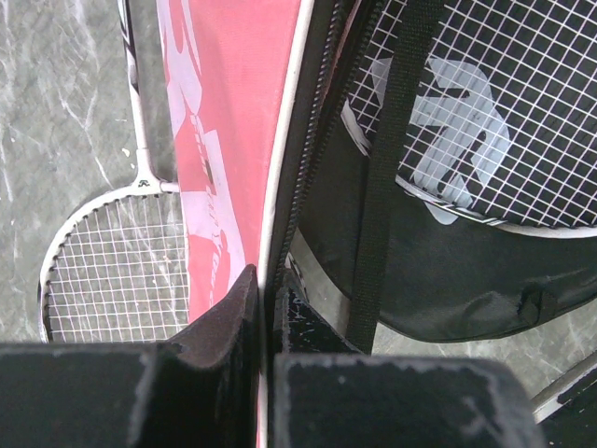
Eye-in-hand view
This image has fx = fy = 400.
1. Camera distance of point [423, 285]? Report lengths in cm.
25.7 centimeters.
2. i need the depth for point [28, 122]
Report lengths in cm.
28.9 centimeters.
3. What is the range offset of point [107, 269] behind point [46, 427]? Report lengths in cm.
26.7 centimeters.
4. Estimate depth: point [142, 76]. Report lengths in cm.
27.7 centimeters.
